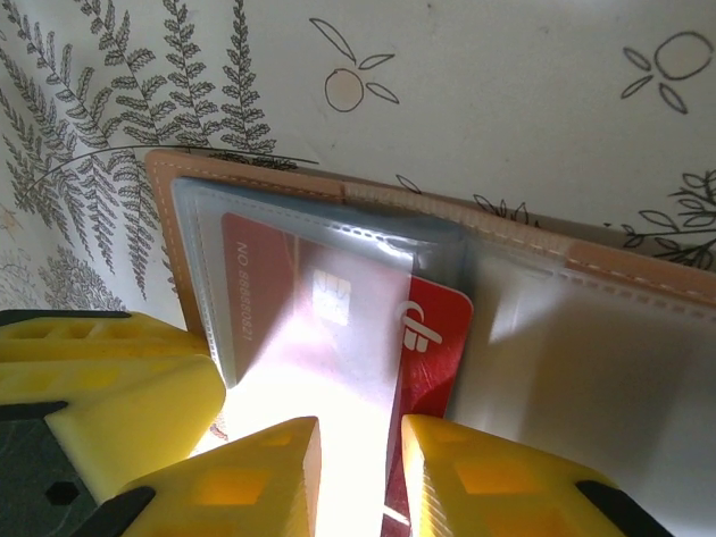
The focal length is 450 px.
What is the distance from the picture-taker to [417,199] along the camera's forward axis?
84 mm

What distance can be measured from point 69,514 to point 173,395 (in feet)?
0.101

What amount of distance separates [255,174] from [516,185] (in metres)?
0.058

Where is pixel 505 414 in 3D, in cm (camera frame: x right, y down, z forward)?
(2.8, 2.8, 8.6)

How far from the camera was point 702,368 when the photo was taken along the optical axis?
0.214ft

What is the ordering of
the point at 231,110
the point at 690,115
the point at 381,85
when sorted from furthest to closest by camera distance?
the point at 231,110 → the point at 381,85 → the point at 690,115

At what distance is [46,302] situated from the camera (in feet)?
0.707

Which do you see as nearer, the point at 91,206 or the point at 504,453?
the point at 504,453

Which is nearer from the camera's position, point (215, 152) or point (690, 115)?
point (690, 115)

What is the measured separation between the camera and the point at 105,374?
0.106 metres

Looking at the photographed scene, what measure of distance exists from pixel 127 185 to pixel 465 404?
0.116m

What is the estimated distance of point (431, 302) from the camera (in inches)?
2.99

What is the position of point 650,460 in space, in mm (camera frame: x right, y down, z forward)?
(49, 32, 73)

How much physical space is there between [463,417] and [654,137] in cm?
6.1

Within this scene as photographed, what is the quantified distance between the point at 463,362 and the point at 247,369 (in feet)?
0.196

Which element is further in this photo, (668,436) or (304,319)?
(304,319)

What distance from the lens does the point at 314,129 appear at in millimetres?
90

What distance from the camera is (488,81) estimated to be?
6.9 centimetres

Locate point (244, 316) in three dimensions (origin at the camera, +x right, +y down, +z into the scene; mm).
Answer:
(-27, 12, 108)

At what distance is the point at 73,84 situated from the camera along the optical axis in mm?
129

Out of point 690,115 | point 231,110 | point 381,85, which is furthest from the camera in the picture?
point 231,110

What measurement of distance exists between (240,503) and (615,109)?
2.99 inches

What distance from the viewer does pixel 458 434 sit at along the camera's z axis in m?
0.079
